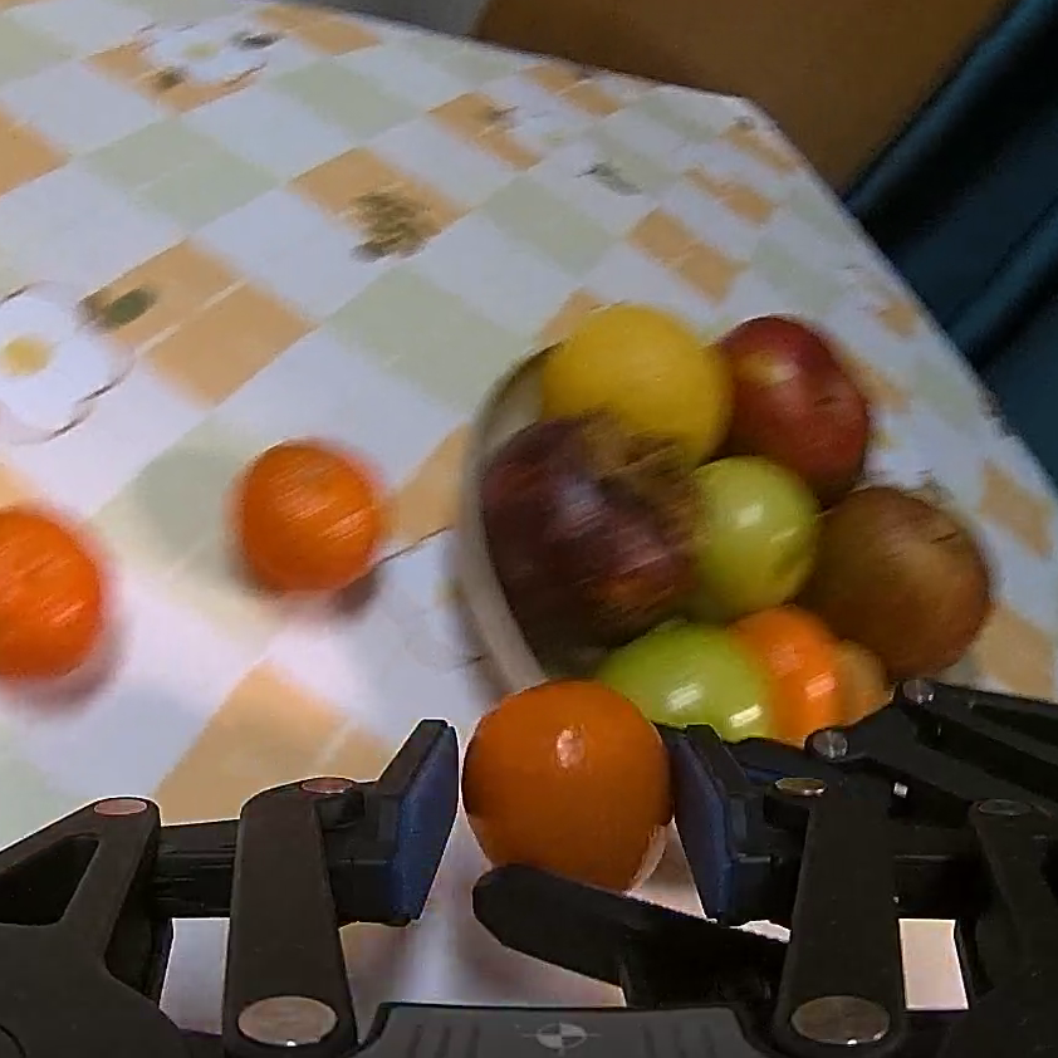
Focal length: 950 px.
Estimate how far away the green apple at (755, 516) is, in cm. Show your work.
Real size ~ 4.3 cm
Edge pixels: (754, 610), (756, 457)
Size in pixels = sqrt((756 - 754)**2 + (610 - 457)**2) = 153 px
Depth = focal length * real size / size in pixels = 950 * 4.3 / 153 = 26.7 cm
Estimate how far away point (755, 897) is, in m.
0.10
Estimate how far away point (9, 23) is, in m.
0.29
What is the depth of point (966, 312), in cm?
65.5
